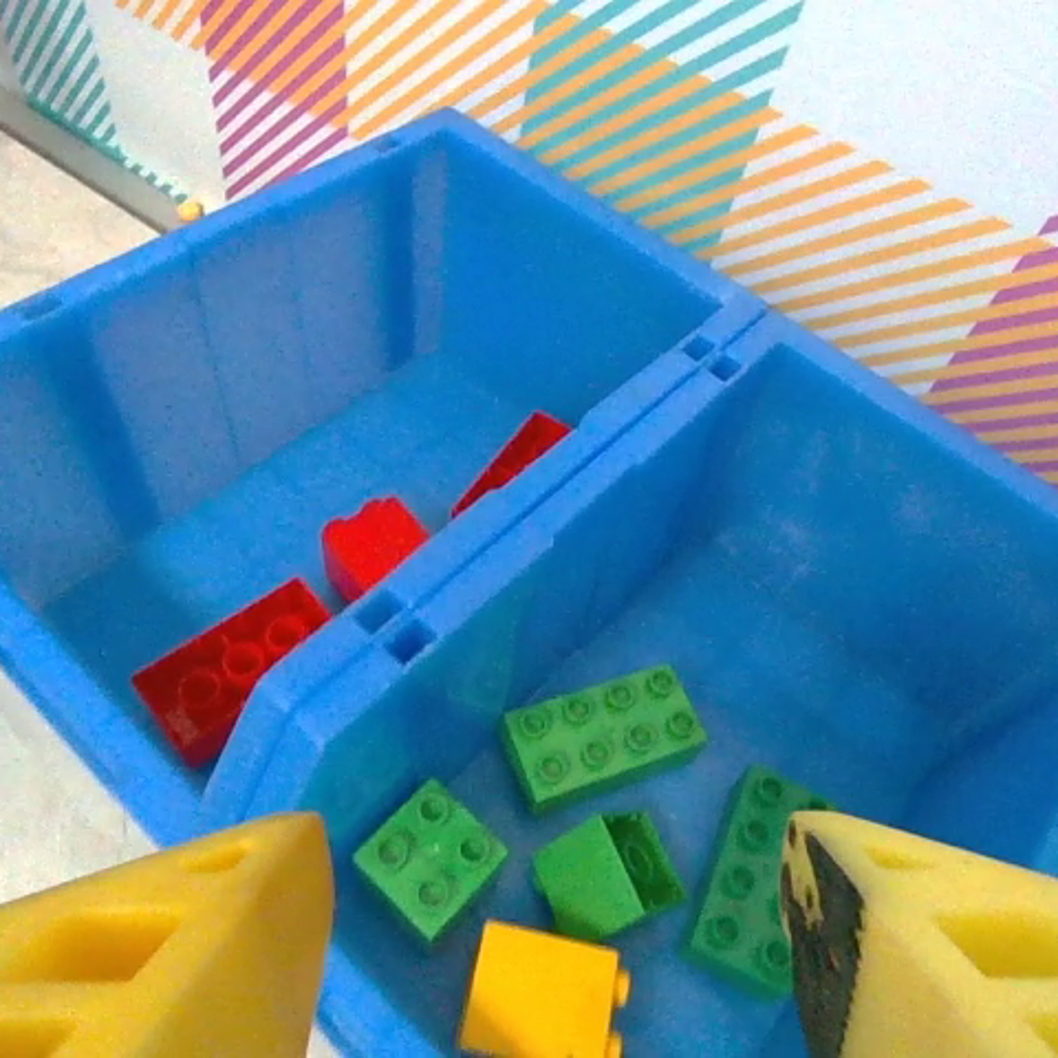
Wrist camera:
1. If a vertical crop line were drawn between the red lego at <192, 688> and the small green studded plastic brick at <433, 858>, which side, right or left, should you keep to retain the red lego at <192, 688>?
left
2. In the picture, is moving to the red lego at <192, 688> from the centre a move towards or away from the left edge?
towards
